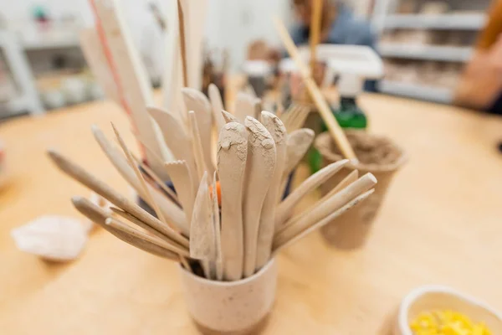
### To pick up the pottery tool at pixel (256, 185), how wide is it across?
My estimate is 1.7 centimetres.

